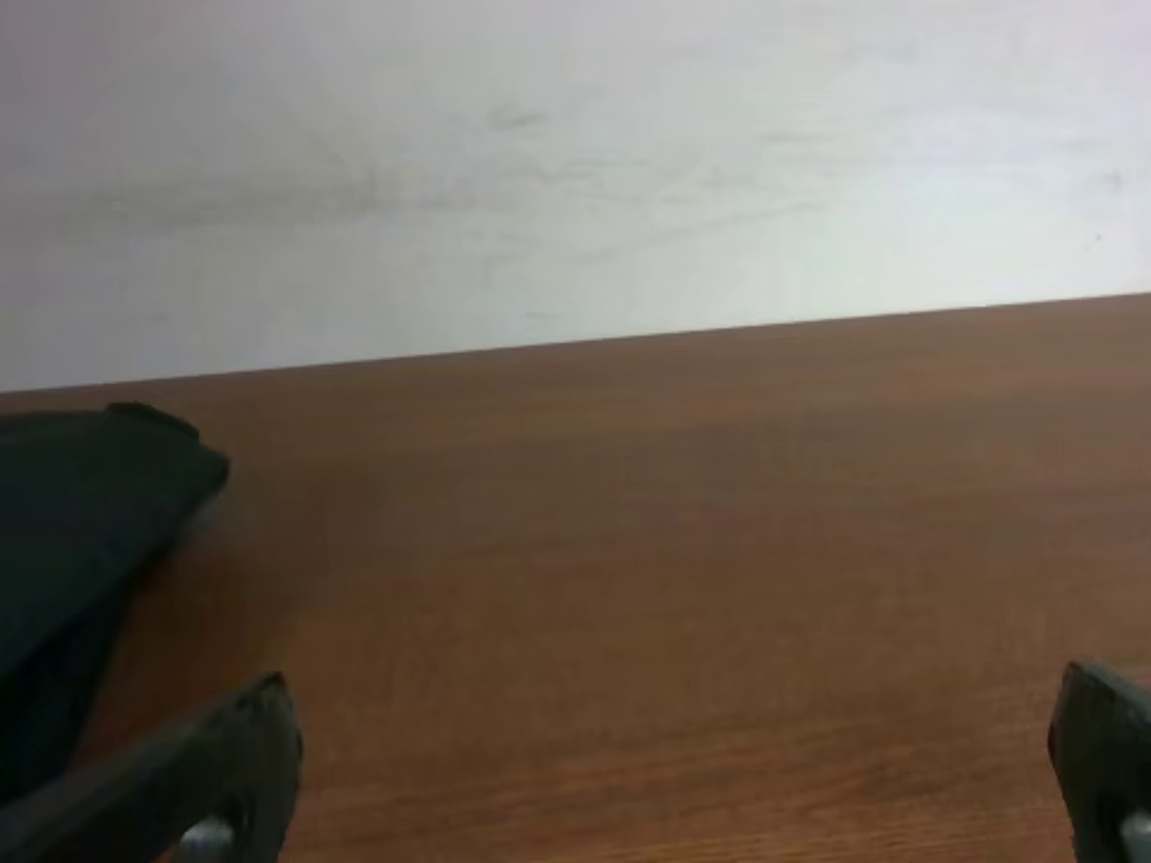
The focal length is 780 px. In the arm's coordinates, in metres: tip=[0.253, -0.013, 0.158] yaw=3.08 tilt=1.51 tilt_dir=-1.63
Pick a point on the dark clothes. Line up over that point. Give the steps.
Dark clothes: at (20, 576)
Going straight down, the gripper lands: below the image
Error right in the image ≈ -0.228 m
Error up in the image ≈ 0.134 m
Image right, in the arm's axes = (cos(yaw), sin(yaw)) = (cos(3.08), sin(3.08)) = (-0.998, 0.062)
Image up, in the arm's axes = (-sin(yaw), cos(yaw)) = (-0.062, -0.998)
Move = error right × image right + error up × image up = -0.228 × (-0.998, 0.062) + 0.134 × (-0.062, -0.998) = (0.219, -0.148) m
New position = tip + move = (0.253, -0.013) + (0.219, -0.148) = (0.472, -0.161) m
Distance to move = √(0.219² + (-0.148)²) = 0.264 m
Lined up before moving (within 0.02 m)? 0.264 ≥ 0.02, so no
